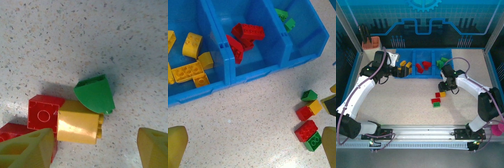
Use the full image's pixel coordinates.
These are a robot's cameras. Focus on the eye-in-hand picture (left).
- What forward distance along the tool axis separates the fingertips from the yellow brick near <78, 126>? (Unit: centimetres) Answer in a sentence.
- The forward distance from the fingertips along the gripper's pointing direction to the yellow brick near <78, 126> is 3.3 cm.
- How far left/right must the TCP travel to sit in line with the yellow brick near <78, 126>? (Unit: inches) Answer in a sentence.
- The off-center distance of the yellow brick near <78, 126> from the gripper centerline is 0.6 in to the left.
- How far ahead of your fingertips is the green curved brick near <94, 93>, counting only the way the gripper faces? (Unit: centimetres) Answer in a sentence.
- The green curved brick near <94, 93> lies ahead of the gripper tips, along the gripper axis, by 3.9 cm.
